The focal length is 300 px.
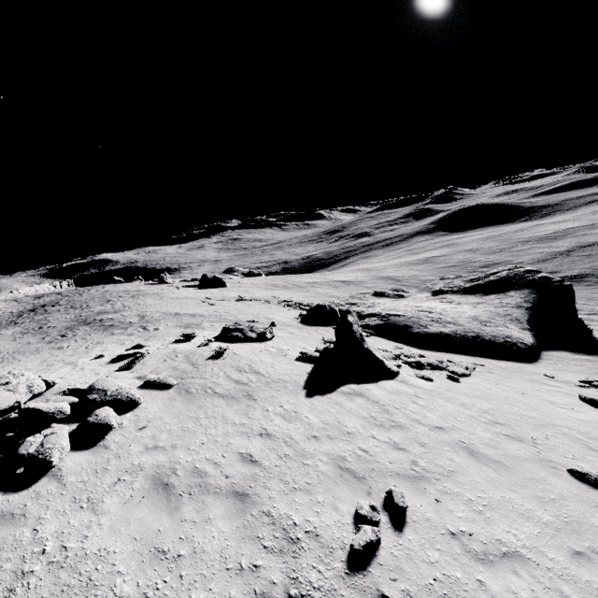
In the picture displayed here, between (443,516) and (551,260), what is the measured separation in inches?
2499

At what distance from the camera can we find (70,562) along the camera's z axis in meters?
4.90

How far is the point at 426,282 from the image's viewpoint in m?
54.5

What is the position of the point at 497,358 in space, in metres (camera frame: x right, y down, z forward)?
(14.09, 4.21, 21.22)

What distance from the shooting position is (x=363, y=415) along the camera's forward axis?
1020 centimetres

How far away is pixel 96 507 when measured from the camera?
19.4 feet

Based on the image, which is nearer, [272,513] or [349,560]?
[349,560]

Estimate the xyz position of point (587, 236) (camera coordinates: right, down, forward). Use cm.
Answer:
(5935, -1279, 6156)

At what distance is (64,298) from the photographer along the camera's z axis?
53.8 m

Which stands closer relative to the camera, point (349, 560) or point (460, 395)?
point (349, 560)

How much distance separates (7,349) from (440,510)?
1230 inches

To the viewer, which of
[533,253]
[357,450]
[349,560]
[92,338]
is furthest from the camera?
[533,253]

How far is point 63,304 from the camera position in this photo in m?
47.2

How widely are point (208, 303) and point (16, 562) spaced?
32.8m

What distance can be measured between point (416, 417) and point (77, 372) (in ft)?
44.0

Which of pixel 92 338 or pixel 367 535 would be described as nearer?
pixel 367 535

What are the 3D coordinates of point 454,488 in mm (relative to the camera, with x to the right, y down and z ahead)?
(3852, 4684, 7402)

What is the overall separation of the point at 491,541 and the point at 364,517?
256 centimetres

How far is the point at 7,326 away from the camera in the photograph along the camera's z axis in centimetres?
3612

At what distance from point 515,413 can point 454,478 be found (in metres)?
5.99

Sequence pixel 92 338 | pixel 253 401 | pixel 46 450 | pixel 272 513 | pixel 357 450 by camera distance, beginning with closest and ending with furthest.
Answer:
pixel 272 513 → pixel 46 450 → pixel 357 450 → pixel 253 401 → pixel 92 338

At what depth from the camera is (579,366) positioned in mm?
19500

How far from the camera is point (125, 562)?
503 cm
